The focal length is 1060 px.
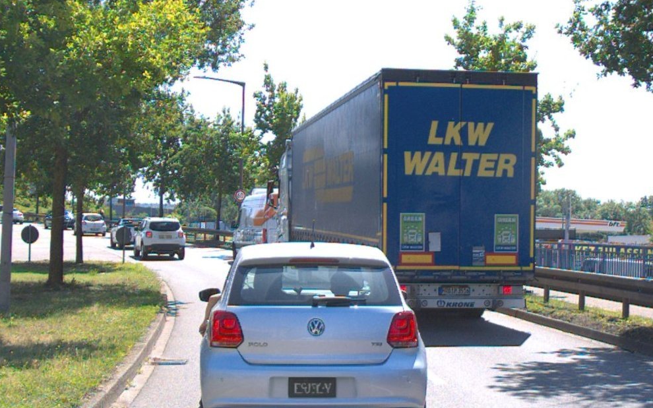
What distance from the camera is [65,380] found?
9.59 meters

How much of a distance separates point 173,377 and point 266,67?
3994cm

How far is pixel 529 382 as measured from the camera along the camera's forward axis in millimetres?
11174

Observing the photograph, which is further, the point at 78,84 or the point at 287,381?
the point at 78,84

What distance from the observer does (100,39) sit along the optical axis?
43.1 ft

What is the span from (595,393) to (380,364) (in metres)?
3.97

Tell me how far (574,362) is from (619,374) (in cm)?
122

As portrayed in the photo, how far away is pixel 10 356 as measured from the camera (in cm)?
1202

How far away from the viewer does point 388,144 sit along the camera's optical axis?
55.3 feet

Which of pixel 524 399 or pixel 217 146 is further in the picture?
pixel 217 146

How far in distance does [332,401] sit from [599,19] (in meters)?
12.0

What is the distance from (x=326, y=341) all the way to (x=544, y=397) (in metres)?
3.57

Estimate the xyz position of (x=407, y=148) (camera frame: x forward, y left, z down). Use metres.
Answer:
(16.88, -1.28, -0.84)

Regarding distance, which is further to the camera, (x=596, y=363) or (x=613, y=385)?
(x=596, y=363)

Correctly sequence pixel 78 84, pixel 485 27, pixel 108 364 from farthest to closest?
pixel 485 27 → pixel 78 84 → pixel 108 364

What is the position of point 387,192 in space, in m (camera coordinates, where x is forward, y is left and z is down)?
(16.83, -0.96, -0.17)

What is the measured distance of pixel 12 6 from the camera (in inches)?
464

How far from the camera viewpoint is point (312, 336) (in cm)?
724

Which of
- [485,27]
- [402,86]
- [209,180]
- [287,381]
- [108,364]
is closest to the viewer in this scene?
[287,381]

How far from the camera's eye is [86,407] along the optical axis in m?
8.56

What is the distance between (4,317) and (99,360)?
7.38m

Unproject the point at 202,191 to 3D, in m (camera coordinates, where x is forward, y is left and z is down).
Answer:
(74.21, 8.64, -0.81)

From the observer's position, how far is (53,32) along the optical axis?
49.6 feet
